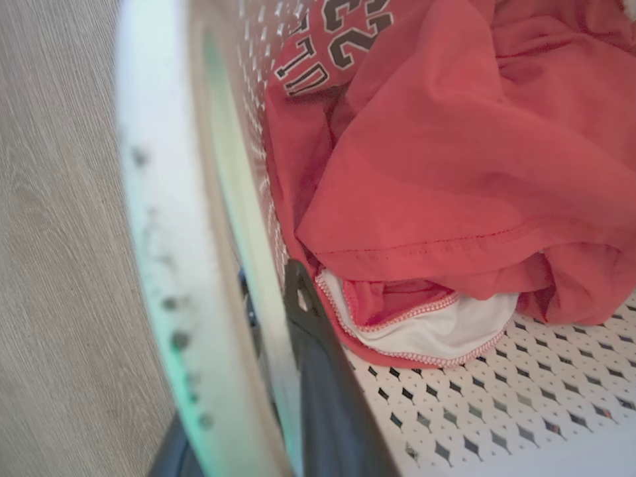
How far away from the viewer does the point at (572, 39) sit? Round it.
It's 15 cm away.

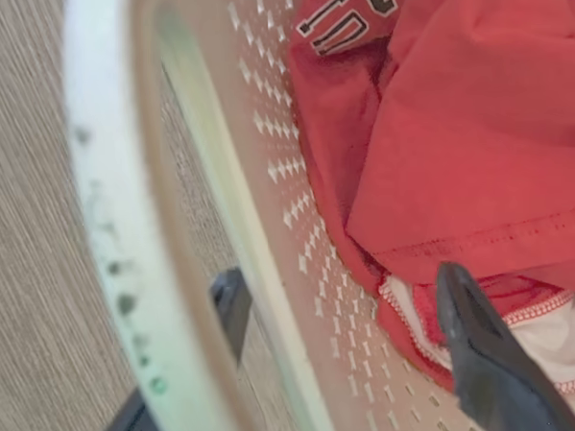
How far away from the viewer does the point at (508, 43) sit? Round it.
It's 13 cm away.

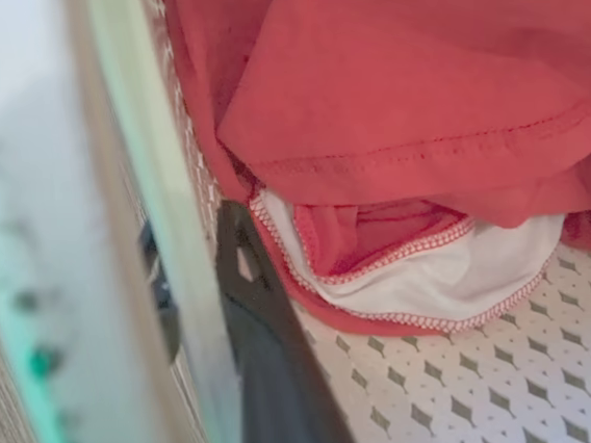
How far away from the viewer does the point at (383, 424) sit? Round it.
It's 16 cm away.

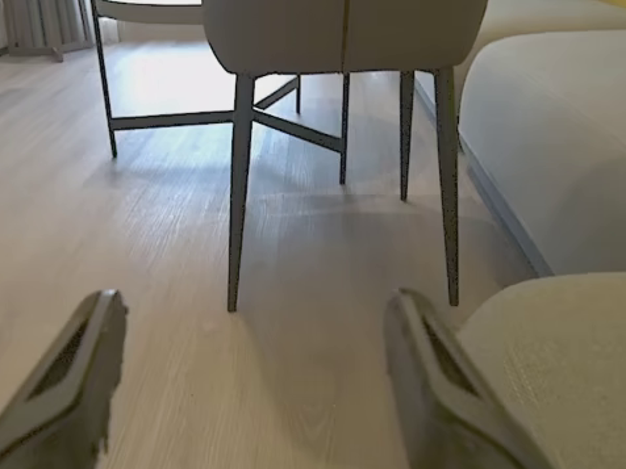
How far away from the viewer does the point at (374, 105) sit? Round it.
It's 219 cm away.

